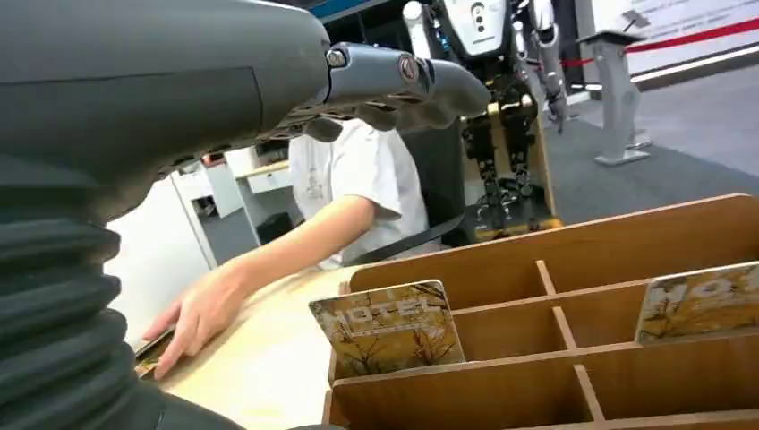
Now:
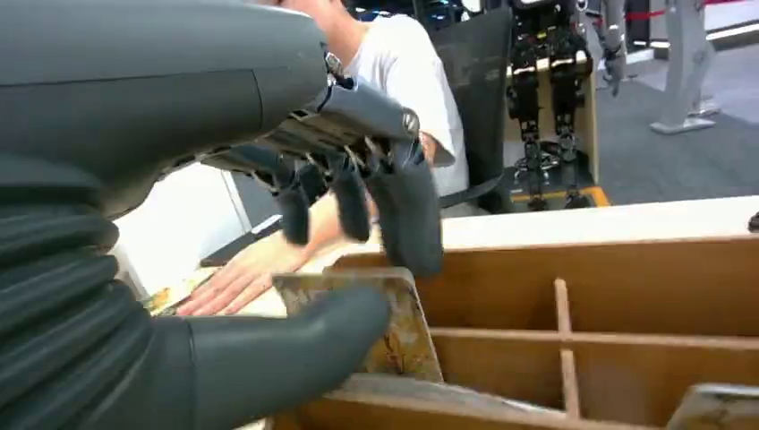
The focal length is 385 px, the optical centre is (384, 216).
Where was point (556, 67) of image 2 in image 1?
[505, 110]
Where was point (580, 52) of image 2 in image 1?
[525, 96]
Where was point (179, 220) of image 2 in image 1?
[149, 277]
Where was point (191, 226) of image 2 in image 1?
[162, 282]
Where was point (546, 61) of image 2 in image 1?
[496, 105]
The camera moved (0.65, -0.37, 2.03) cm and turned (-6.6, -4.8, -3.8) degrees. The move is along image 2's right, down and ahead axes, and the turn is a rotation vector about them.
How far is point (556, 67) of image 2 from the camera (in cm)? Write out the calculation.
Match in image 1: (505, 110)
Lens distortion: small
Without the rotation = (505, 110) rotated by (6.6, 4.8, 3.8) degrees = (556, 66)
Disparity in y = 66 - 67 = -1 px, too small to triangulate
Estimated depth ≈ 176.4 cm
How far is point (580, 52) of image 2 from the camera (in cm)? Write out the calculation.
Match in image 1: (525, 96)
Lens distortion: small
Without the rotation = (525, 96) rotated by (6.6, 4.8, 3.8) degrees = (580, 51)
Disparity in y = 51 - 52 = -1 px, too small to triangulate
Estimated depth ≈ 173.4 cm
